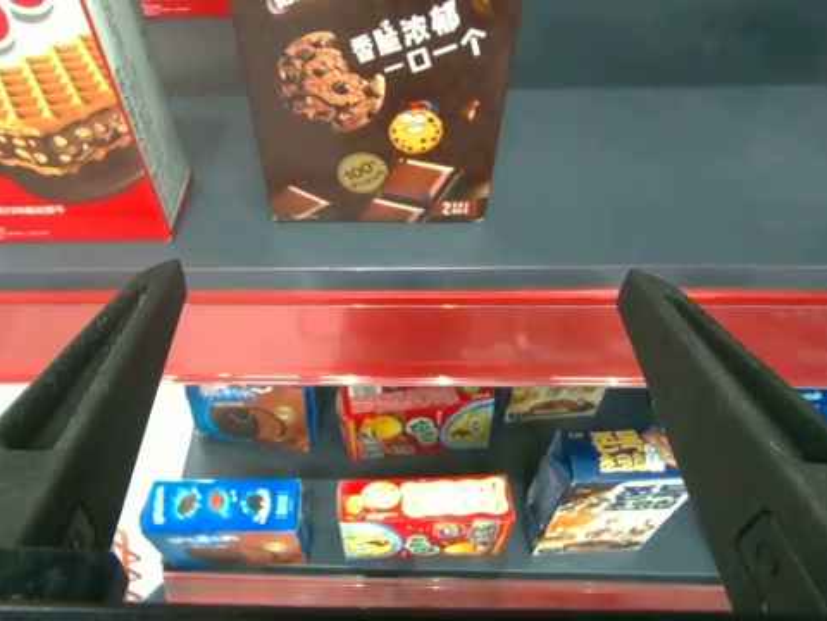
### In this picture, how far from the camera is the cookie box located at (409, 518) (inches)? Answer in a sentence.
In camera coordinates, the cookie box located at (409, 518) has a depth of 18.8 in.

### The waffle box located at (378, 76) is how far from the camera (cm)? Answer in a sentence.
Along the camera's viewing axis, the waffle box located at (378, 76) is 18.7 cm out.

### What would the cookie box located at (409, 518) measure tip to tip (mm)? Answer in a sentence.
The span of the cookie box located at (409, 518) along its longest direction is 148 mm.

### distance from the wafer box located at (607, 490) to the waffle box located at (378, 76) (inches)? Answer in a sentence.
Going straight from the wafer box located at (607, 490) to the waffle box located at (378, 76) covers 14.8 in.

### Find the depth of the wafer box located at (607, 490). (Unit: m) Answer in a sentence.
The wafer box located at (607, 490) appears at a camera distance of 0.434 m.

